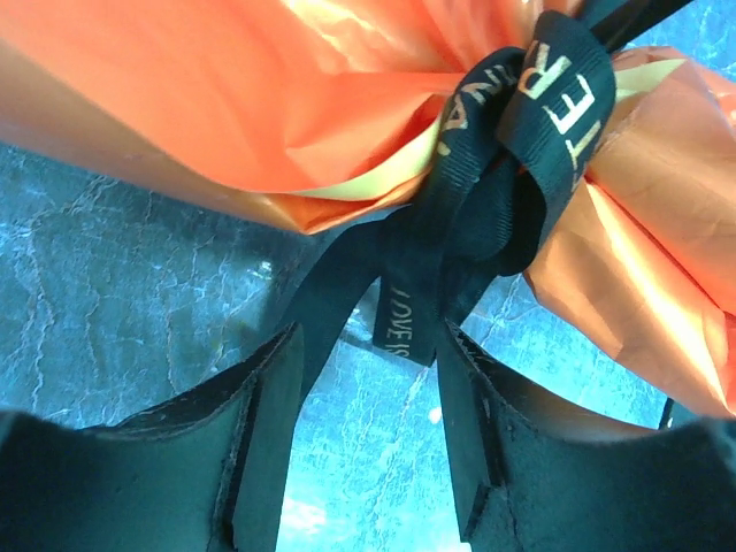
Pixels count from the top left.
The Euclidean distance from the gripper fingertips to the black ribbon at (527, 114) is 8.5 cm.
